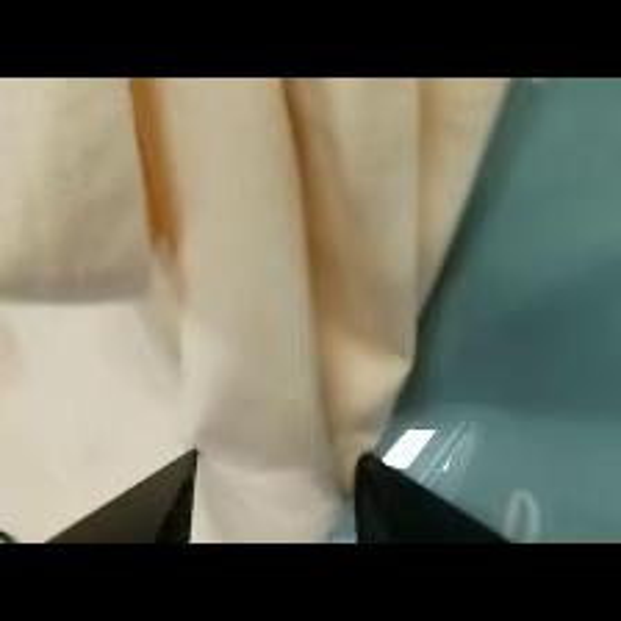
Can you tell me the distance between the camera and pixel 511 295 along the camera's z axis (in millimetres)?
138

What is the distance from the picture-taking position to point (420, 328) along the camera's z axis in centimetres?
15.8

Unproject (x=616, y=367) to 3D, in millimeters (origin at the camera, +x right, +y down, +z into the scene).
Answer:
(71, 5, 131)

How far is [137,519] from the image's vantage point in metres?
0.14

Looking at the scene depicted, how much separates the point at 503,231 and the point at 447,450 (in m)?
0.07

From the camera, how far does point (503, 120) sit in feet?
0.40

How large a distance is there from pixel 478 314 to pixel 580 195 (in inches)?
1.38

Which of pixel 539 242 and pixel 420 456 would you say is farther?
pixel 420 456

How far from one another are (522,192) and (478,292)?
0.03m

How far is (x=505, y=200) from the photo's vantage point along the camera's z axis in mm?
128

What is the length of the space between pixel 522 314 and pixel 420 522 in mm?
51

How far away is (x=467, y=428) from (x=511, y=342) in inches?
1.18

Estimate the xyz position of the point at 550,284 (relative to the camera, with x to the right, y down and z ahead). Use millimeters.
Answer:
(58, -13, 131)

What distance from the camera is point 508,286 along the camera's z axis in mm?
137

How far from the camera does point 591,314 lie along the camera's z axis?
0.13 meters

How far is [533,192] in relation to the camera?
124 millimetres

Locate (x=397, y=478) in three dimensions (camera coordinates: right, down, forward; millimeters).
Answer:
(34, 35, 168)

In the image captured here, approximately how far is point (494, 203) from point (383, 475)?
0.08 m

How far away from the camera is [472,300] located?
0.473 ft

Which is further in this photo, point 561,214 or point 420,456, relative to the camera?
point 420,456
